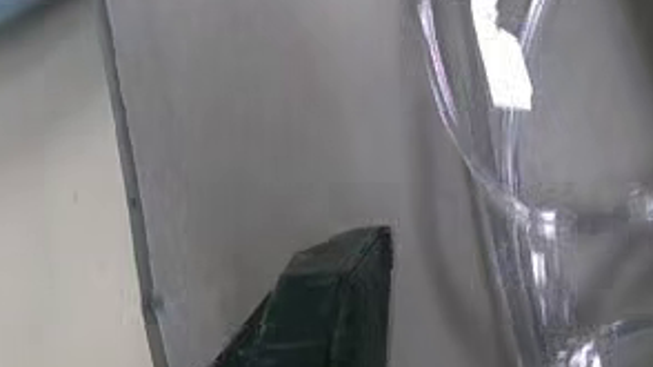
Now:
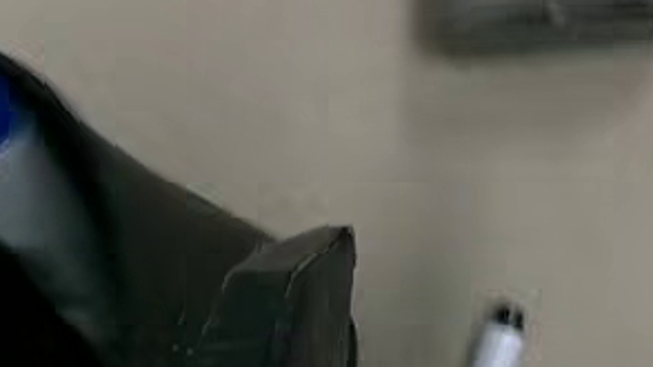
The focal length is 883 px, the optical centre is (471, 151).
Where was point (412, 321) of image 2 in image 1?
out of view
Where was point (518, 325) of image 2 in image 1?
out of view
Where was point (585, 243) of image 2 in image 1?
out of view
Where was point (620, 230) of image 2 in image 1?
out of view
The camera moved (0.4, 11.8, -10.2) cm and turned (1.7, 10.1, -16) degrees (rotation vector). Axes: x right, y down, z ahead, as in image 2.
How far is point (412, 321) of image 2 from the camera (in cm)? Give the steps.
In image 1: out of view, so can't triangulate
Estimated depth ≈ 20.9 cm
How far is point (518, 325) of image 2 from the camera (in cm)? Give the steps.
In image 1: out of view, so can't triangulate
Estimated depth ≈ 20.4 cm
